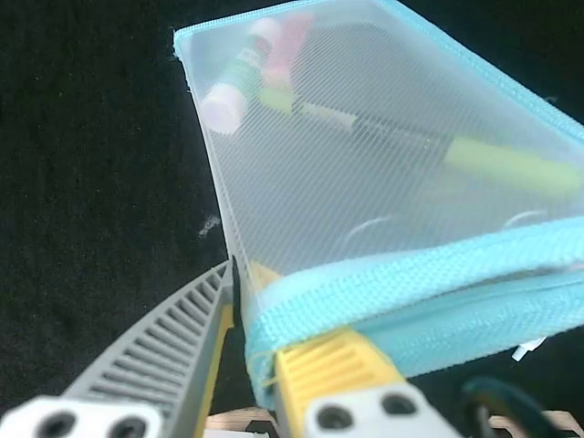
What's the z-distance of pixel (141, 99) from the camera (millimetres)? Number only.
259

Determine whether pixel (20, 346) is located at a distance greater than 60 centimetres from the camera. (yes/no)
no

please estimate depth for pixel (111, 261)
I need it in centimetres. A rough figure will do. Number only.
27

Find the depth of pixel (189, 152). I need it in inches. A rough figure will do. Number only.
10

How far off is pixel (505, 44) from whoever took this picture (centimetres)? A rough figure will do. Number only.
26

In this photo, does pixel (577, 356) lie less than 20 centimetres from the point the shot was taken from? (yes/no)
no

